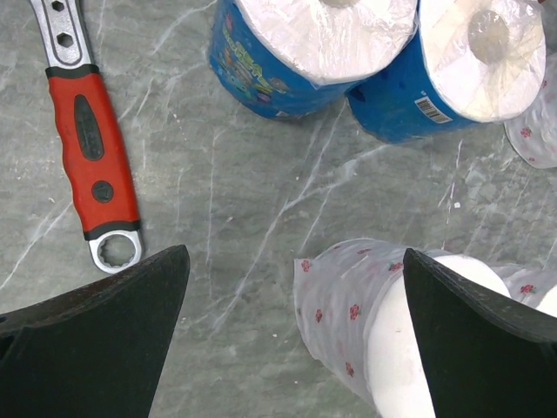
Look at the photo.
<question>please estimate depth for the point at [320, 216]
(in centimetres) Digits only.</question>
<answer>30.7</answer>
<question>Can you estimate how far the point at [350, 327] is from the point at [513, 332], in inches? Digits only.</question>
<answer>6.1</answer>
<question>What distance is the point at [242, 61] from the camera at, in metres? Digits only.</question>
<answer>0.225</answer>
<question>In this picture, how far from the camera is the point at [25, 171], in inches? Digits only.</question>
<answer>9.8</answer>
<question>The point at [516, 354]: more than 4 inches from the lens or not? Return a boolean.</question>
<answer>False</answer>
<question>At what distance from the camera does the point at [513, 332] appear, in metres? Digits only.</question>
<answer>0.067</answer>
